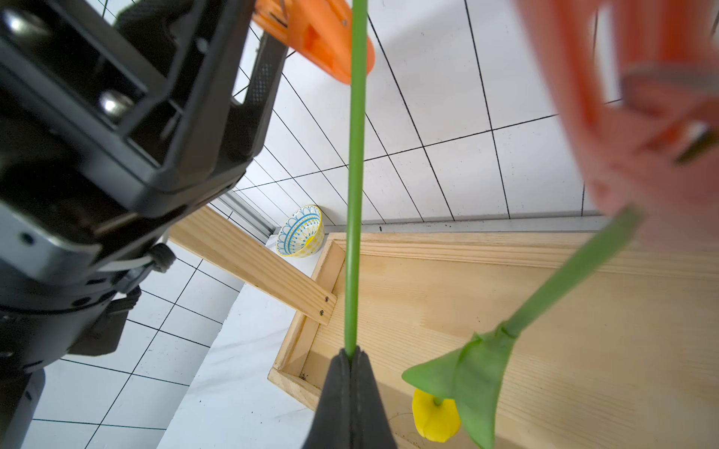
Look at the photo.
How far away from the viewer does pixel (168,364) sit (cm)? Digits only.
56.7
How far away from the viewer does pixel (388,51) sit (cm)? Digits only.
26.8
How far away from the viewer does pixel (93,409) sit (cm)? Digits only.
47.5
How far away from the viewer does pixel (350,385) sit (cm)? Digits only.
7.6
